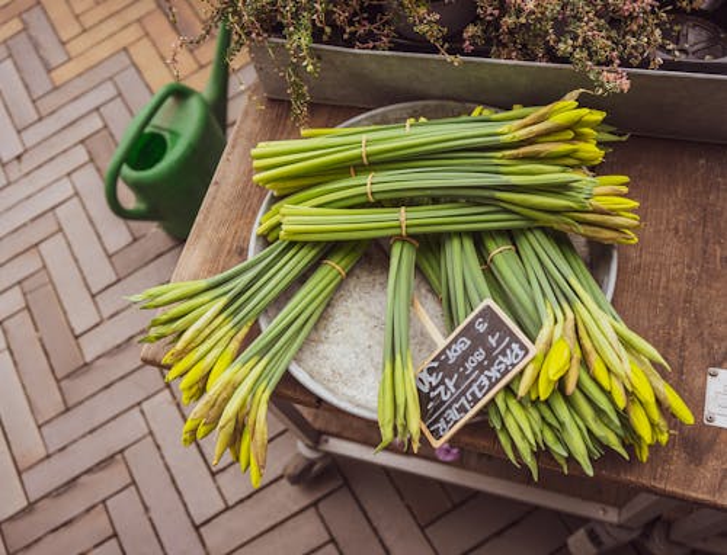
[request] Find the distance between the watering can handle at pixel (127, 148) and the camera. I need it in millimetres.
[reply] around 1282 mm
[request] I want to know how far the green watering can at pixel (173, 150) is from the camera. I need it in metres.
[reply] around 1.357 m
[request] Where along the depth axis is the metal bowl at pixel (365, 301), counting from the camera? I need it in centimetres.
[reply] around 96.3 cm
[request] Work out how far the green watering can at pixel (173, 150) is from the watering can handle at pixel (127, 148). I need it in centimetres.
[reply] around 8.8 cm
